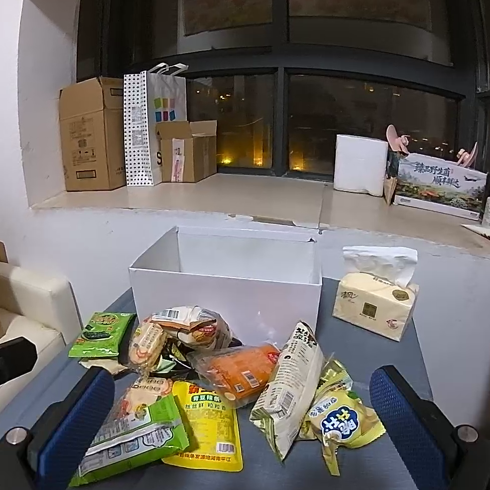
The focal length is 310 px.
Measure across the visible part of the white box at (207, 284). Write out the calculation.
Actual size ≈ 28.2 cm
Edges: (130, 280), (321, 290)
Size in the image = √((321 − 130)² + (290 − 280)²) = 191 px
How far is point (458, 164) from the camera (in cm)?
72.9
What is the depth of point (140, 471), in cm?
27.9
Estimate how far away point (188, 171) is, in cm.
97.3
